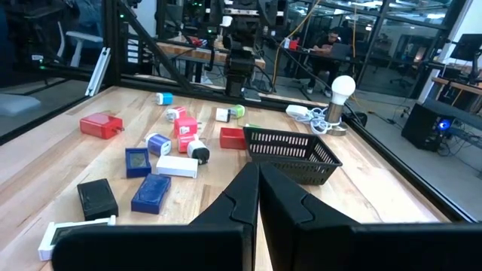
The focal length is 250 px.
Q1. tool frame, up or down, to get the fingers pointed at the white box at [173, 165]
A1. down

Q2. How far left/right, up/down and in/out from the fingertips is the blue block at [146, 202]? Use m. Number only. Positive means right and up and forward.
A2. [-0.126, -0.126, 0.156]

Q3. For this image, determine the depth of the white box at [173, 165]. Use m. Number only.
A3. 0.380

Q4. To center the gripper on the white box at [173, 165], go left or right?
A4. left

